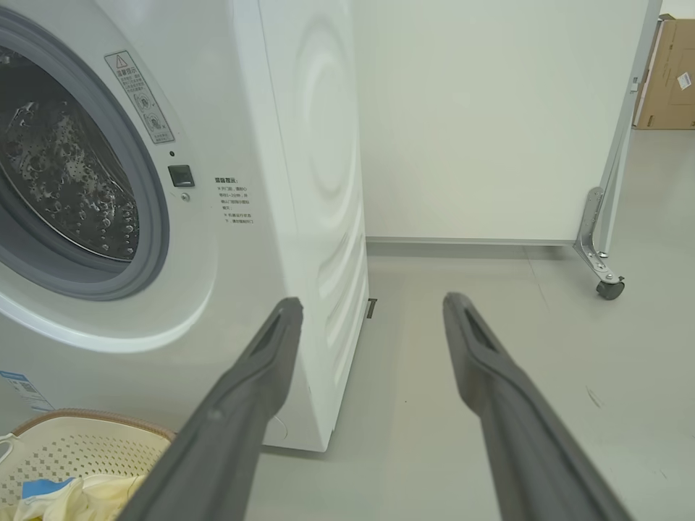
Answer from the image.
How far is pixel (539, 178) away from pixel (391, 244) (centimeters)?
48.0 centimeters
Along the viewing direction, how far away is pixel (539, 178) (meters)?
0.901 meters
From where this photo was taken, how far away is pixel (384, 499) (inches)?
20.7 inches
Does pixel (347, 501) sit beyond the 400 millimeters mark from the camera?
Yes
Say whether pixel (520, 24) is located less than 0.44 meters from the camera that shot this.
No
